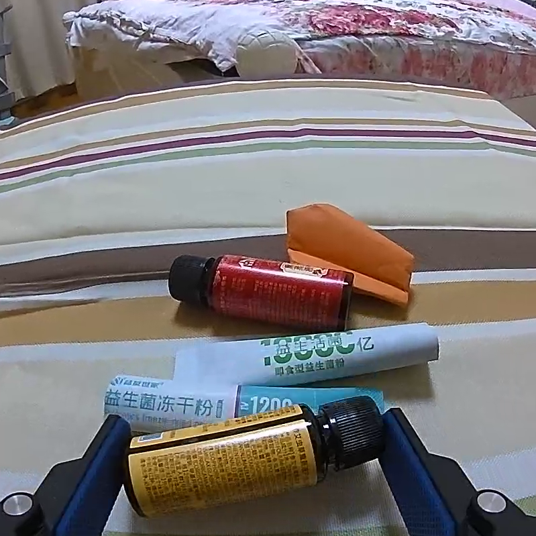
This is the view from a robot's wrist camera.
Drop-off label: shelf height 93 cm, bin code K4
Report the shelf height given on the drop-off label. The shelf height is 93 cm.
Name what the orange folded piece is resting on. The striped fabric
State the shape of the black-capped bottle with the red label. Cylindrical
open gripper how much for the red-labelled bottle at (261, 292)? 2.4 cm.
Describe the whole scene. Two small dark bottles, two slim packets with Chinese text and an orange folded piece lie on a striped fabric surface. The bottle with a yellow label is between the gripper's two jaws. Floral bedding can be seen in the background.
